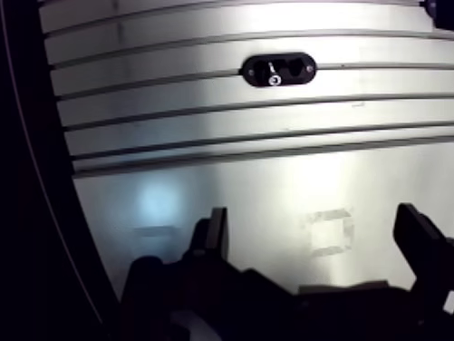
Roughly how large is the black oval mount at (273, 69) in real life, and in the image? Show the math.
Real span ≈ 10.7 cm
Opposite edges: (240, 72), (316, 67)
Apparent span = √((316 − 240)² + (72 − 67)²) = 76 px
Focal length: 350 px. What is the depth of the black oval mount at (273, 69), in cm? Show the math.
Depth = focal length × real span ÷ apparent span = 350 × 10.7 ÷ 76 = 49.3 cm
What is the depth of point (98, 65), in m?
0.449
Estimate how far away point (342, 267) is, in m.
0.639
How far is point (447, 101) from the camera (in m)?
0.513
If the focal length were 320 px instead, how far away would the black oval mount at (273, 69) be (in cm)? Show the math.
Depth = focal length × real span ÷ apparent span = 320 × 10.7 ÷ 76 = 45.1 cm
